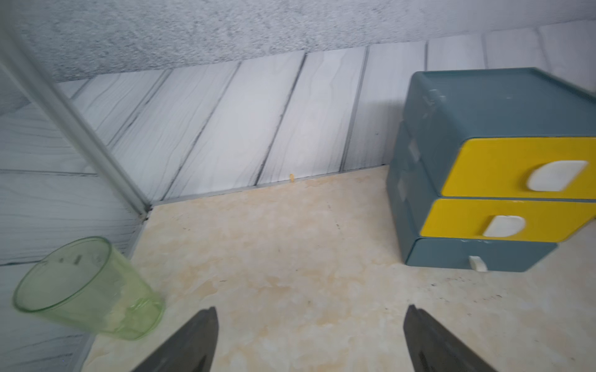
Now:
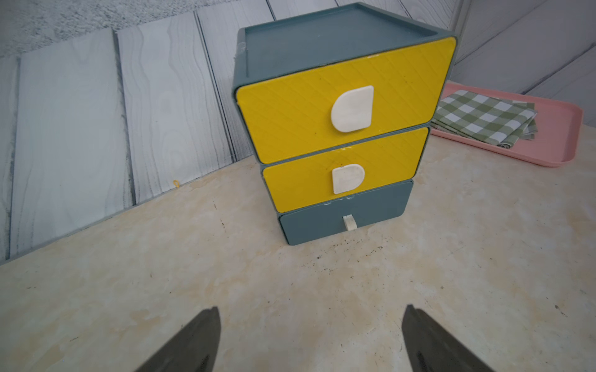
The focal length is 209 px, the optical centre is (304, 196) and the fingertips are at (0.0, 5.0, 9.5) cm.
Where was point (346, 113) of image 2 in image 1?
[546, 176]
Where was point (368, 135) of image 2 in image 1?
[547, 196]
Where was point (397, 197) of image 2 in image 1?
[533, 255]
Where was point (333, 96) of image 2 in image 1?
[542, 161]
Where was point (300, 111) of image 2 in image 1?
[504, 164]
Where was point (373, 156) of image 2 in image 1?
[537, 214]
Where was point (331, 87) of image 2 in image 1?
[545, 154]
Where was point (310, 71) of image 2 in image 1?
[535, 138]
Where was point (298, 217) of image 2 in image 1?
[431, 244]
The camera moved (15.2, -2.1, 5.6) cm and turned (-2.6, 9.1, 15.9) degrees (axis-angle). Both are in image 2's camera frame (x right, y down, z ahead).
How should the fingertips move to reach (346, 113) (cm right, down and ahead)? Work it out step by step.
Same point in image 1: (546, 176)
Lens distortion: small
Without the rotation = (546, 176) rotated by (2.6, -9.1, -15.9) degrees = (469, 117)
Shift in x = 469 - 346 = 123 px
Pixels from centre = 469 - 304 = 165 px
Depth = (focal length · move right - pixels from centre · move ahead) / shift = (209 · 15.2 - 165 · 5.6) / 123 = (3176.8 - 924) / 123 = 2252.8 / 123 = 18.3 cm
Right of the camera ≈ 3.7 cm
Down from the camera ≈ -6.9 cm
From the fingertips = (right, down, depth) - fingertips = (3.7, -6.9, 18.3) - (0.0, 5.0, 9.5) = (3.7, -11.9, 8.8) cm
Between the fingers? no
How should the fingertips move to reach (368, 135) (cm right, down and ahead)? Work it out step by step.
Same point in image 1: (547, 196)
Lens distortion: small
Without the rotation = (547, 196) rotated by (2.6, -9.1, -15.9) degrees = (474, 134)
Shift in x = 474 - 368 = 106 px
Pixels from centre = 474 - 304 = 170 px
Depth = (focal length · move right - pixels from centre · move ahead) / shift = (209 · 15.2 - 170 · 5.6) / 106 = (3176.8 - 952) / 106 = 2224.8 / 106 = 21.0 cm
Right of the camera ≈ 6.5 cm
Down from the camera ≈ -5.8 cm
From the fingertips = (right, down, depth) - fingertips = (6.5, -5.8, 21.0) - (0.0, 5.0, 9.5) = (6.5, -10.8, 11.5) cm
Between the fingers? no
